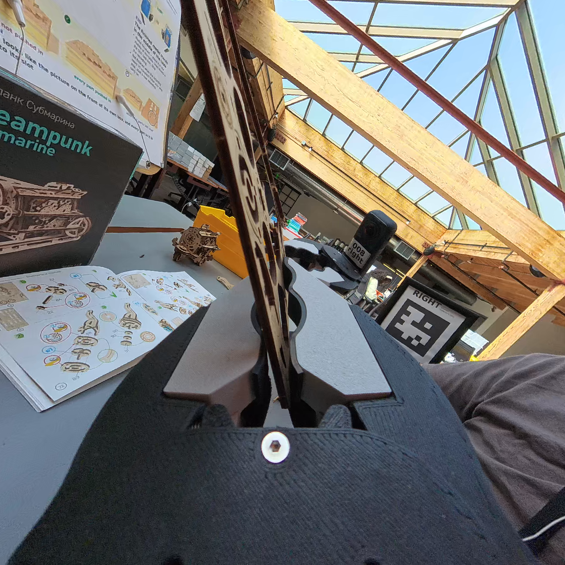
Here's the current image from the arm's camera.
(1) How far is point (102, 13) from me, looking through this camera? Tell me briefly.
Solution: Point (102, 13) lies at roughly 28.6 cm from the camera.
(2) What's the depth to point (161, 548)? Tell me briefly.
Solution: Relative to the camera, point (161, 548) sits at a depth of 3.8 cm.
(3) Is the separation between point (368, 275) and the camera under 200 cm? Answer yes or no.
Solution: No.
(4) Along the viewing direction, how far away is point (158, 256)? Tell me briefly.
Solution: Along the camera's viewing axis, point (158, 256) is 46.2 cm out.
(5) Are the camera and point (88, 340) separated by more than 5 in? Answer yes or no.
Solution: Yes.
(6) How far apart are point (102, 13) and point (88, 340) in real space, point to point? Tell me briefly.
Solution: Going straight from point (102, 13) to point (88, 340) covers 38.7 cm.
